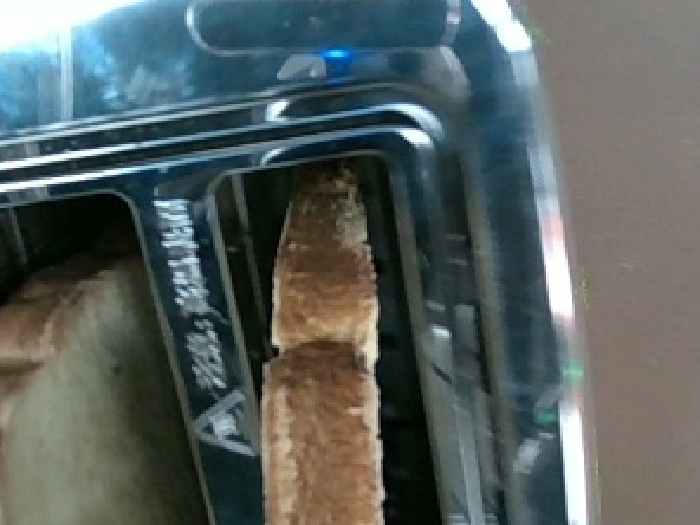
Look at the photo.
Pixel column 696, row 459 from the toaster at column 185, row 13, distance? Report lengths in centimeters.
32.5 cm

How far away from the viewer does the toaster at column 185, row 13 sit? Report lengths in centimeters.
16.7 cm

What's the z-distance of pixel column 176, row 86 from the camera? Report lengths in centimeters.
17.1 cm

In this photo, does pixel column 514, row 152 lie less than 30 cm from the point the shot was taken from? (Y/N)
Y

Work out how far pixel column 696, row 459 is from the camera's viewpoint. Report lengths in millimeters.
399 mm

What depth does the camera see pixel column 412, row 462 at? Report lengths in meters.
0.204 m

